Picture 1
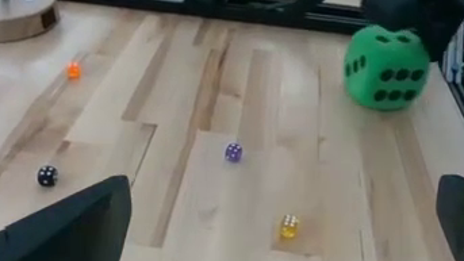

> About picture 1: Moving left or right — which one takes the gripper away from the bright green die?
left
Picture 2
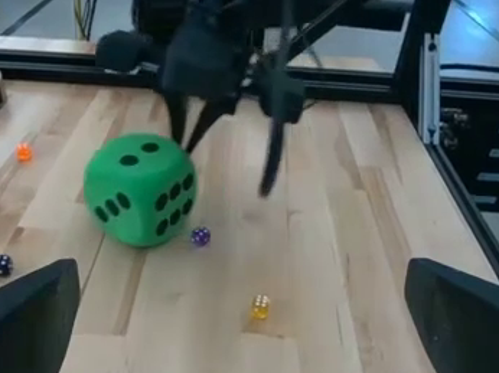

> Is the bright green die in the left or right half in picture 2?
left
